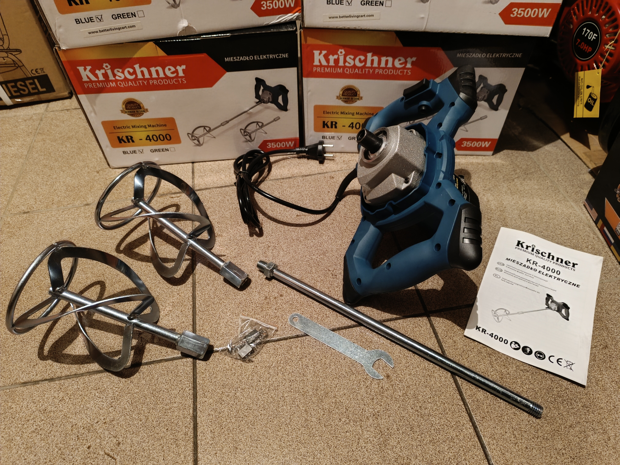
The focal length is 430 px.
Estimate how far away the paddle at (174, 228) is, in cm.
60.6
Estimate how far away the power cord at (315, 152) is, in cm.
70.8
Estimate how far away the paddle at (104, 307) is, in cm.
51.8
